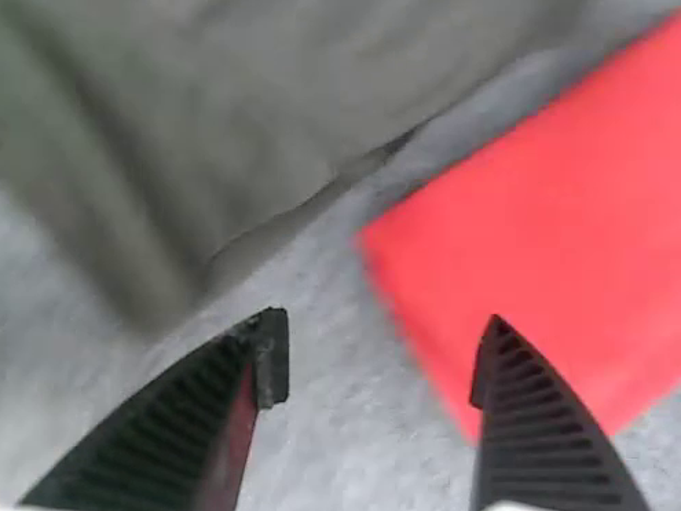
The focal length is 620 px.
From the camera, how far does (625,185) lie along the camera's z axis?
213 mm

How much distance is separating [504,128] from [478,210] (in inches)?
1.53

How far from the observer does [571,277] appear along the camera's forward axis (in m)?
0.222

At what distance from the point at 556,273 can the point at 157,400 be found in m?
0.159

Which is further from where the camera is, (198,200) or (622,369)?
(622,369)

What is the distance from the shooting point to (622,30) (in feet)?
0.712

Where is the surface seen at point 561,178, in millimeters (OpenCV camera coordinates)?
(74, -26, 207)

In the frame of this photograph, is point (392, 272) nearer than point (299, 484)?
Yes

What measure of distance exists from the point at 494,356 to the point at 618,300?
0.136 meters

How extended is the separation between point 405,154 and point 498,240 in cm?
4.4

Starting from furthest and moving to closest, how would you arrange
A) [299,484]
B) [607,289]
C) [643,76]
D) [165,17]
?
[299,484] → [607,289] → [643,76] → [165,17]

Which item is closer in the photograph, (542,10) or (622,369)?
(542,10)

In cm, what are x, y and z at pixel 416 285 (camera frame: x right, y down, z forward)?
(2.5, 1.0, 20.4)

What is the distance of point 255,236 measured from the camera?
215mm

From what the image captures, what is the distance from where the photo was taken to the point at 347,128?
20.8 centimetres

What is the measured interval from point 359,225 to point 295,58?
0.063 meters

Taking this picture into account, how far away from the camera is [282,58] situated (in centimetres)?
19.4

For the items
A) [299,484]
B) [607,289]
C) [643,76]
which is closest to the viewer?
[643,76]

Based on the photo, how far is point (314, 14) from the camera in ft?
0.626

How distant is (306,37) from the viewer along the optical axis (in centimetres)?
19.3

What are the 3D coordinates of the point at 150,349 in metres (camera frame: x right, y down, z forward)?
(-0.067, 0.033, 0.221)

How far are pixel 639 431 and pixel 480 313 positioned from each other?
13.6 centimetres

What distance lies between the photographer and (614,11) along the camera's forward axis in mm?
213
